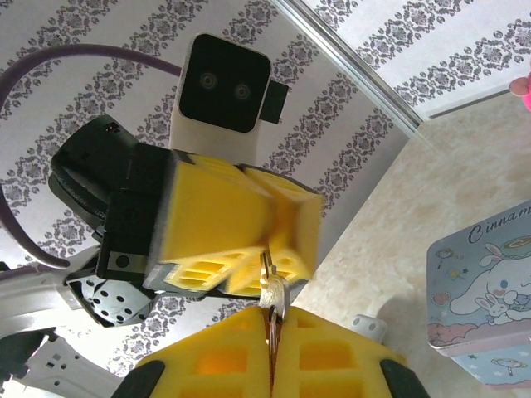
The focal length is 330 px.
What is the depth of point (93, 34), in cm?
69.8
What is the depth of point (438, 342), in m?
0.277
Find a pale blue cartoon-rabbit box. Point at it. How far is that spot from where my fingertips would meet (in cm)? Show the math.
Where the fingertips would meet: pixel (270, 322), depth ≈ 9.4 cm
Pale blue cartoon-rabbit box: pixel (478, 281), depth ≈ 28.6 cm
Ahead = object depth − fingertip depth = 28.6 − 9.4 = 19.2 cm
Right of the fingertips ≈ 18.7 cm
Down from the fingertips ≈ 3.8 cm
Total distance = √(ahead² + right² + down²) = √(19.2² + 18.7² + 3.8²) = 27.1 cm
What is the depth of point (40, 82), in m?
0.678
